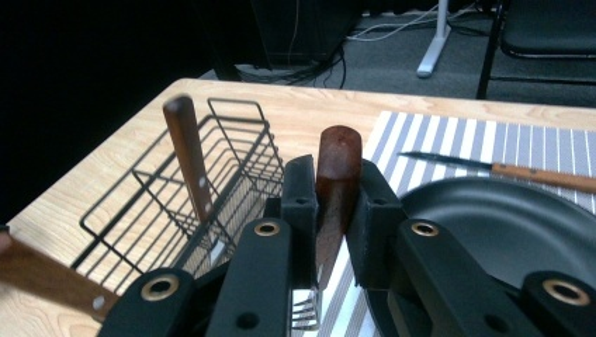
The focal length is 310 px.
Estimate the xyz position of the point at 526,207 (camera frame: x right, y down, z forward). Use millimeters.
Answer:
(219, 37, 290)

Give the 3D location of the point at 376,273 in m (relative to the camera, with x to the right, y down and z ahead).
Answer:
(0.021, 0.028, 0.082)

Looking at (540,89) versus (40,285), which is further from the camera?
(540,89)

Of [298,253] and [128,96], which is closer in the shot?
[298,253]

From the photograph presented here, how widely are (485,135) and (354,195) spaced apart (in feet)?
1.224

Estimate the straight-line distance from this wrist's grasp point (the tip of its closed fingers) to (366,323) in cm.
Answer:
21.2

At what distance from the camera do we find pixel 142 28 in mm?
1415

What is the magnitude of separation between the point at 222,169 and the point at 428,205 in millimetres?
275

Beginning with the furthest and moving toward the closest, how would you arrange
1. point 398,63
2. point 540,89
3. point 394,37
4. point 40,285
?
point 394,37
point 398,63
point 540,89
point 40,285

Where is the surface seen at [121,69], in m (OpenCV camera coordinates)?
(-0.791, -0.445, 1.367)

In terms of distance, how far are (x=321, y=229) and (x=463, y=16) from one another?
218.6cm

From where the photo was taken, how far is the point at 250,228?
0.231 feet

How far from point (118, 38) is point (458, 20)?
182.2cm

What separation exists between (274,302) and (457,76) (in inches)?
64.93

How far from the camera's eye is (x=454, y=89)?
1383 mm

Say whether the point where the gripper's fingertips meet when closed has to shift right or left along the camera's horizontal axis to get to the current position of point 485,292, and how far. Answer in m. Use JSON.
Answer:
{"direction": "right", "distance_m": 0.024}

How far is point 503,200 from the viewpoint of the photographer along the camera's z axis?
11.78 inches

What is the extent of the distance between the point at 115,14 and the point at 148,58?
221mm

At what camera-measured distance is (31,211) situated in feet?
1.658

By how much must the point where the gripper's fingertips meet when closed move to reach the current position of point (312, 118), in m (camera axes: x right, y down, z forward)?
(0.016, -0.087, 0.381)

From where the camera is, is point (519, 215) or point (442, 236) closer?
point (442, 236)

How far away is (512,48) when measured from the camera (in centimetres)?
81.9

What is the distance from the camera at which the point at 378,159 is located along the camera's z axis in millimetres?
400

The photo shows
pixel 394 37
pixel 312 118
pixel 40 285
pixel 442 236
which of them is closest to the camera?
pixel 442 236

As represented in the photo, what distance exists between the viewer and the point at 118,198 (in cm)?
47.1

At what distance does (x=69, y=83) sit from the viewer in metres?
1.199

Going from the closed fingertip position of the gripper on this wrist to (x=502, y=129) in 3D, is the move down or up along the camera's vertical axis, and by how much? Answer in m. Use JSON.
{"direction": "up", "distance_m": 0.055}
